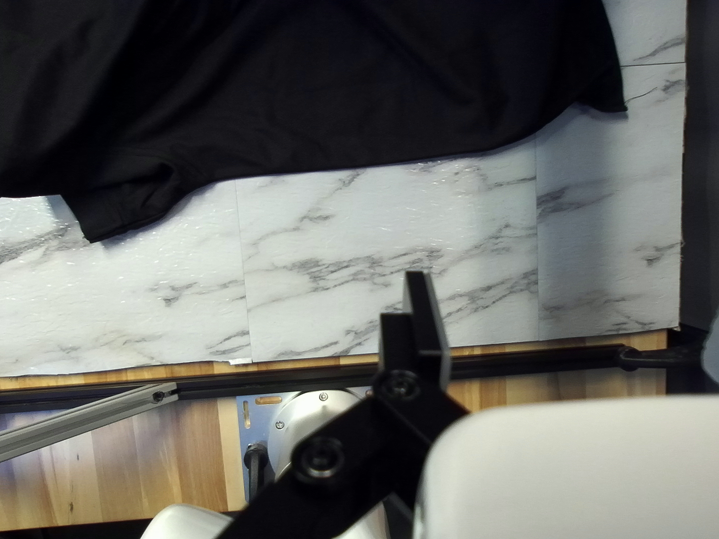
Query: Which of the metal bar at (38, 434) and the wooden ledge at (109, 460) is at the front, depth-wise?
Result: Of the wooden ledge at (109, 460) and the metal bar at (38, 434), the one nearer the lens is the metal bar.
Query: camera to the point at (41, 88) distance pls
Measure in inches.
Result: The point at (41, 88) is at a depth of 19 in.
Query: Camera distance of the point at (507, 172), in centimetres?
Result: The camera sees the point at (507, 172) at a depth of 54 cm.
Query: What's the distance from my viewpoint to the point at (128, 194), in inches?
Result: The range from the camera to the point at (128, 194) is 21 in.
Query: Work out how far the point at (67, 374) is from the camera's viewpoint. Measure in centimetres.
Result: In this image, the depth of the point at (67, 374) is roughly 55 cm.
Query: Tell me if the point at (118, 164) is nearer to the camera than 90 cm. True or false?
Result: True
